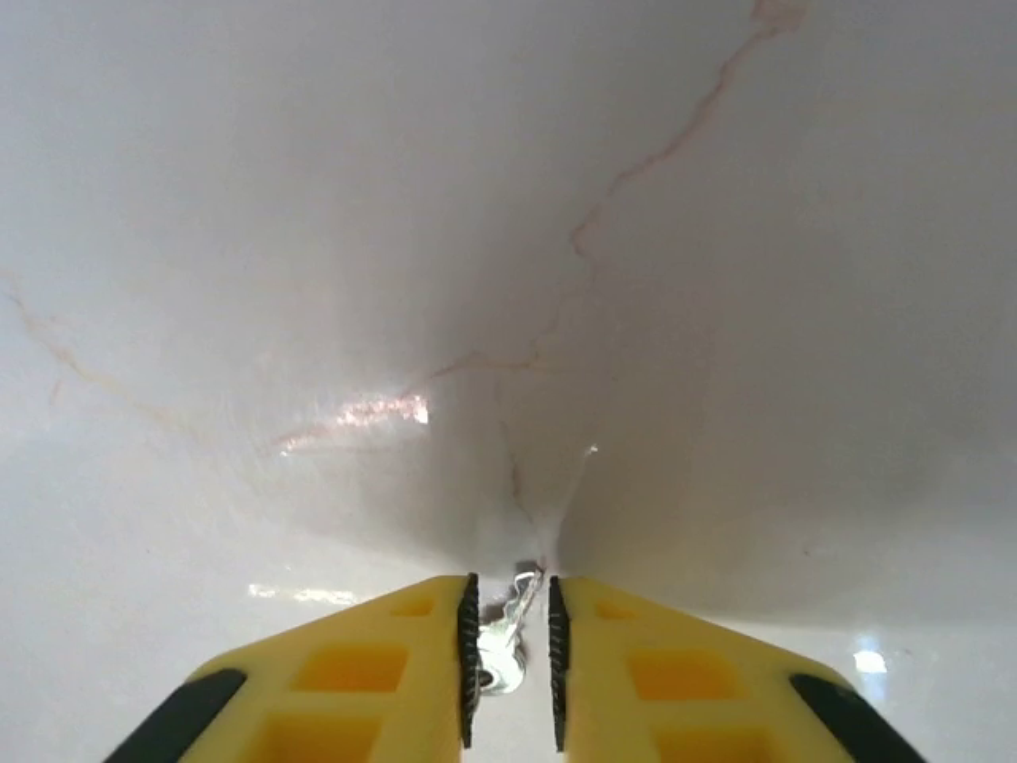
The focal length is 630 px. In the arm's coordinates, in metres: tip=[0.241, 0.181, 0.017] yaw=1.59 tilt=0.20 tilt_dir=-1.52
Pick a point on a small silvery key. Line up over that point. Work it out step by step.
Small silvery key: pixel (506, 649)
Where the gripper would land: (521, 577)
Offset right in the picture ≈ -0.002 m
Offset up in the picture ≈ -0.017 m
Picture right, in the arm's axes = (cos(yaw), sin(yaw)) = (cos(1.59), sin(1.59)) = (-0.019, 1.000)
Picture up, in the arm's axes = (-sin(yaw), cos(yaw)) = (-1.000, -0.019)
Move = offset right × picture right + offset up × picture up = -0.002 × (-0.019, 1.000) + (-0.017) × (-1.000, -0.019) = (0.017, -0.002) m
Goal = tip + move = (0.241, 0.181) + (0.017, -0.002) = (0.258, 0.179) m
Length of the move = √(0.017² + (-0.002)²) = 0.017 m
Lined up before the move (within 0.02 m)? 0.017 < 0.02, so yes
